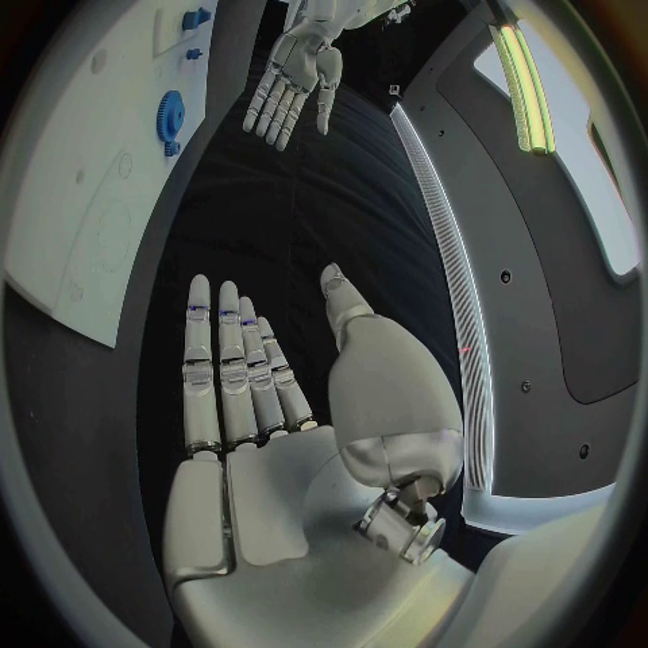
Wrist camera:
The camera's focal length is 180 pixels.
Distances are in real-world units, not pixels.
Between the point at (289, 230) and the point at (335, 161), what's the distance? The distance is about 0.688 m.
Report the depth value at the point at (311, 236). 0.838 m.
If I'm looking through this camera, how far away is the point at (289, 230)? The point at (289, 230) sits about 0.795 m away.
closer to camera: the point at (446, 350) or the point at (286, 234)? the point at (286, 234)
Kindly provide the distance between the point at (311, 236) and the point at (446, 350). ~1.116 m
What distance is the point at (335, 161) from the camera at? Approximately 1.088 m.
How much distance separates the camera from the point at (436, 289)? The depth is 1.247 m.
